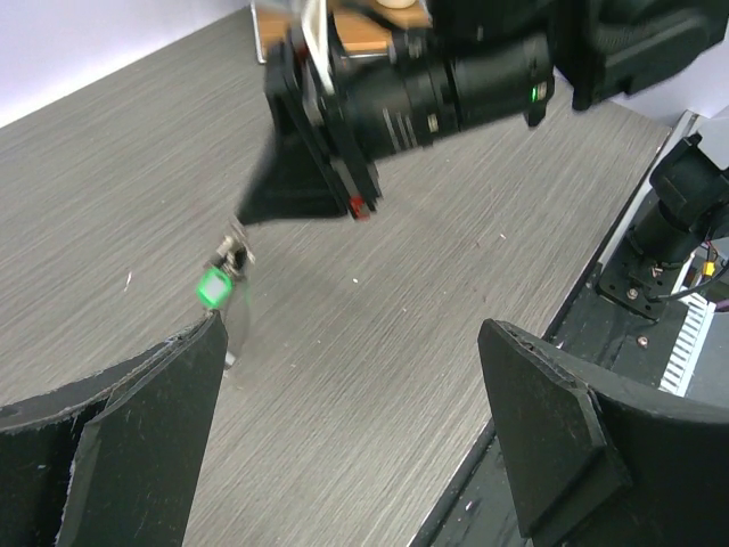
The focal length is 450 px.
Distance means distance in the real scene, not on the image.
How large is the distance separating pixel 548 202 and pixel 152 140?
20.51 inches

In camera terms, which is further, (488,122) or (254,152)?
(254,152)

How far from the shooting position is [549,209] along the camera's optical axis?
55.6 cm

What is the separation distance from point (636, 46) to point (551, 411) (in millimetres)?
194

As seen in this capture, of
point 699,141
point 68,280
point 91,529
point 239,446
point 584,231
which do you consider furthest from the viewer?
point 584,231

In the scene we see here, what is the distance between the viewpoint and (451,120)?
238 millimetres

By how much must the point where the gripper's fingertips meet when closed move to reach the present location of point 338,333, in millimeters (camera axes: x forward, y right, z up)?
(299, -23, -39)

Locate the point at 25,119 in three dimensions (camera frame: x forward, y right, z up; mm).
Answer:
(597, -459, 212)

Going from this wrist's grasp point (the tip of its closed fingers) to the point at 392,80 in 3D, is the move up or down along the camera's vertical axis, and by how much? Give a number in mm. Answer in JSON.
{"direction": "up", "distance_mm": 119}

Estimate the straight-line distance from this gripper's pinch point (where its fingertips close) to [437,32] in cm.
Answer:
15.5

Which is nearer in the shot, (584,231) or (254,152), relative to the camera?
(584,231)

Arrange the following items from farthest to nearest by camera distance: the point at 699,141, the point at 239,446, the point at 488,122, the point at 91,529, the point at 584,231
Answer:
1. the point at 584,231
2. the point at 699,141
3. the point at 239,446
4. the point at 488,122
5. the point at 91,529

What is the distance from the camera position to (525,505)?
0.112m

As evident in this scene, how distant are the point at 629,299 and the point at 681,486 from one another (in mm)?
484

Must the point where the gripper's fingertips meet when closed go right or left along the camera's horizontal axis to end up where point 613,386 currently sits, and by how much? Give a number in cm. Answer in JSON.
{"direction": "right", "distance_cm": 5.1}

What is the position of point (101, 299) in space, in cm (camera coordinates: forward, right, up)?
(45.7, -27.2, -2.4)

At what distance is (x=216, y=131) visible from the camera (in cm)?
60.1

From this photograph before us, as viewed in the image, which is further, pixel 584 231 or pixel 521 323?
pixel 584 231

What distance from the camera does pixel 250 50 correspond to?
707 mm

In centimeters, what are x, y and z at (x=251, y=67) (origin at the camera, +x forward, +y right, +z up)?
(68.3, -17.6, 32.0)

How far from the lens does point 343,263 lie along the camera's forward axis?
495 mm

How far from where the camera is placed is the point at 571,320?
18.46 inches

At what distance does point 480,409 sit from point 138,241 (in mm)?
405

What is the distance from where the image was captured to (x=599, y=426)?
78 millimetres

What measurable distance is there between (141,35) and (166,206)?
1.146ft

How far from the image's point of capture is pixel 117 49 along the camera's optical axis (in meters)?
0.667

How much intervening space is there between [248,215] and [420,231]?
264mm
